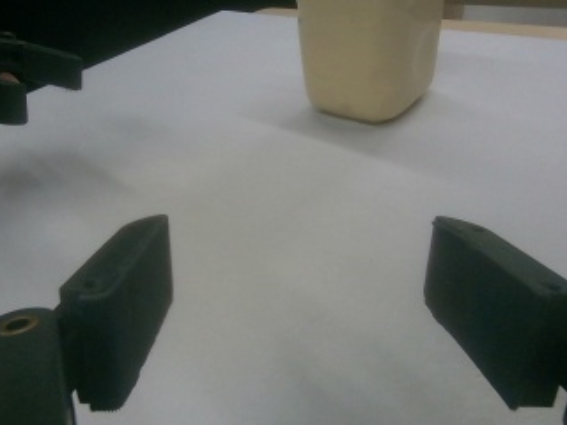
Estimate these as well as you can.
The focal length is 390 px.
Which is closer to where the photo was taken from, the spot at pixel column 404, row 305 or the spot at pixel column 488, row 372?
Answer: The spot at pixel column 488, row 372
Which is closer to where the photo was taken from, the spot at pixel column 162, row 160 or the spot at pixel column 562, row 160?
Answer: The spot at pixel column 562, row 160
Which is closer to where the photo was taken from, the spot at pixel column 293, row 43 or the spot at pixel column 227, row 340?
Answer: The spot at pixel column 227, row 340
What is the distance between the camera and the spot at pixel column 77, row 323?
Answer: 6.3 centimetres
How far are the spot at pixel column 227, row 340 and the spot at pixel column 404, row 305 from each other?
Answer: 8.2 centimetres
